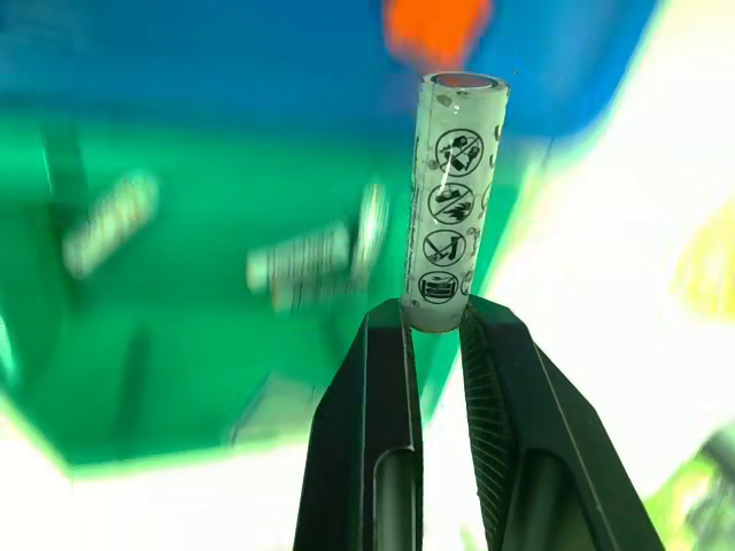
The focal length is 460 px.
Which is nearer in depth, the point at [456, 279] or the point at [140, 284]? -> point at [456, 279]
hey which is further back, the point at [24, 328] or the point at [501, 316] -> point at [24, 328]
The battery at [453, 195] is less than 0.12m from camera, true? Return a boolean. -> True
